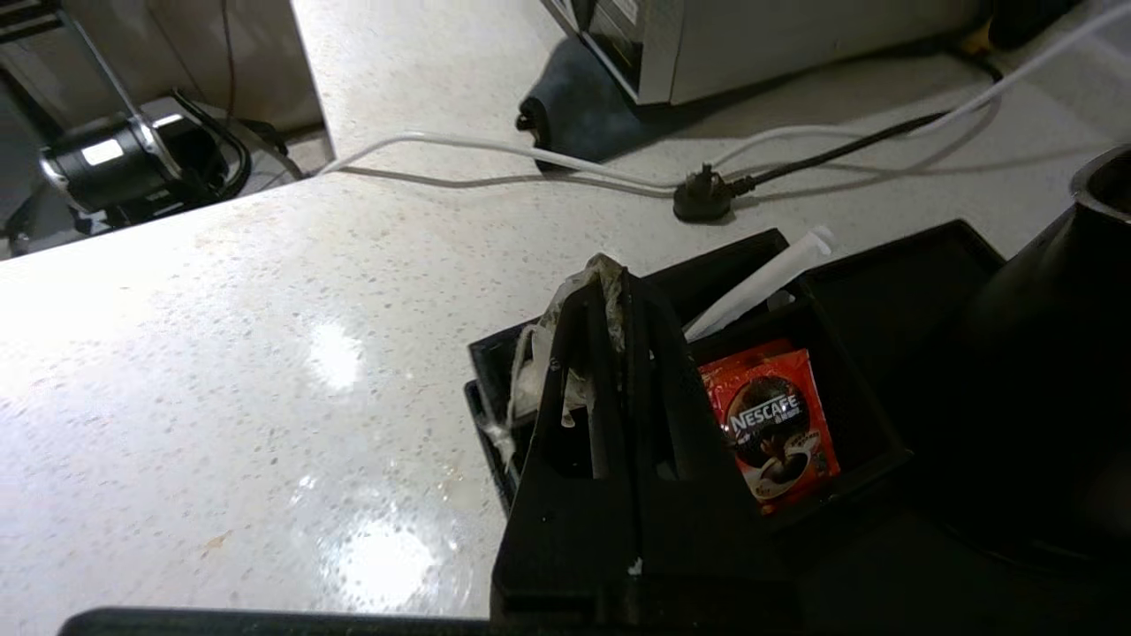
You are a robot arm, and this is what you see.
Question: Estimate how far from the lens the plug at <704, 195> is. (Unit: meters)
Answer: 0.387

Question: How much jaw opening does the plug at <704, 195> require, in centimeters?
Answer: 3.8

